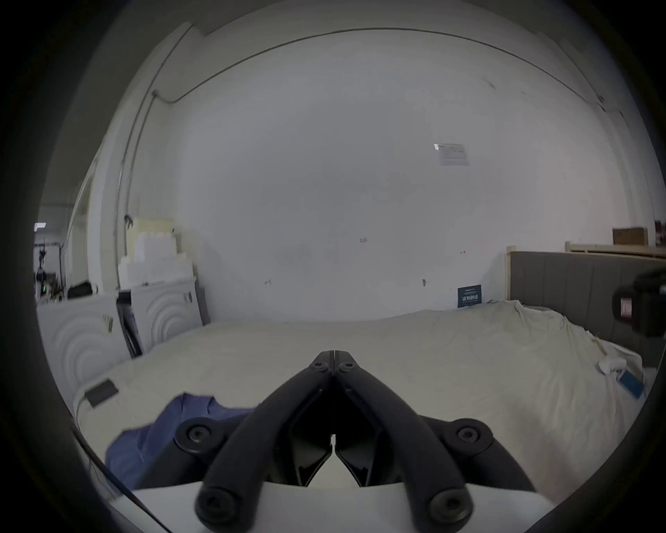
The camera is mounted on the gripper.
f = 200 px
The spot at (396, 120) has a depth from the camera of 1.03 m.
The segment joining the spot at (187, 407) and the spot at (249, 285) has a length of 0.97 m.
The spot at (249, 285) lies at roughly 1.28 m from the camera.
The extra depth of the spot at (185, 233) over the spot at (332, 278) is 0.19 m.
The depth of the spot at (274, 291) is 1.25 m.
Along the camera's viewing axis, the spot at (187, 407) is 0.36 m out.
